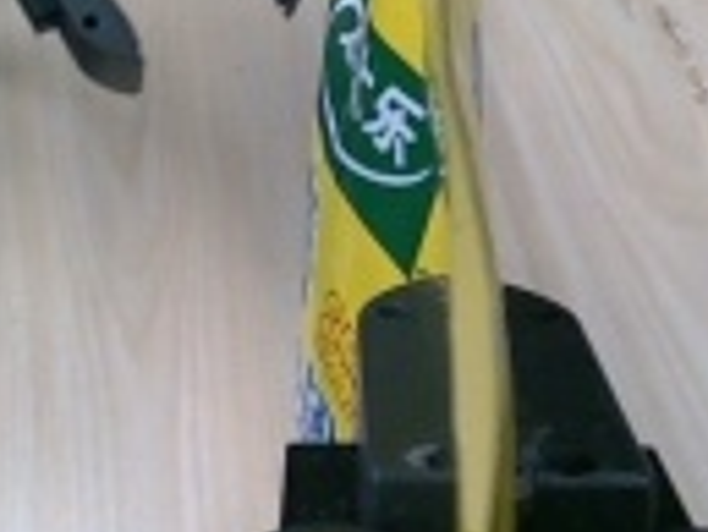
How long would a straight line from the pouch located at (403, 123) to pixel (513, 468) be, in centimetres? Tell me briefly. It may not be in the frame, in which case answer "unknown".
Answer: The distance is about 4.7 centimetres.
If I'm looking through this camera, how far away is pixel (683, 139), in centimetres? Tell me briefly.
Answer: 39.1 centimetres.
